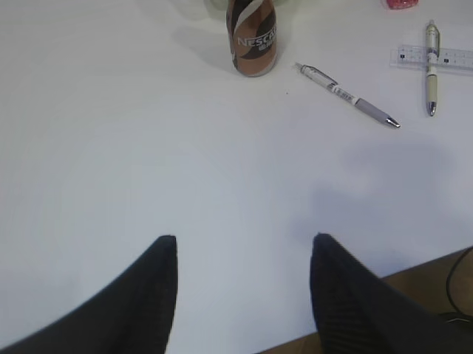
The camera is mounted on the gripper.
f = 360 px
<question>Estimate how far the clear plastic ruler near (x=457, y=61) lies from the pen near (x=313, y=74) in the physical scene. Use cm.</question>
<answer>16.8</answer>
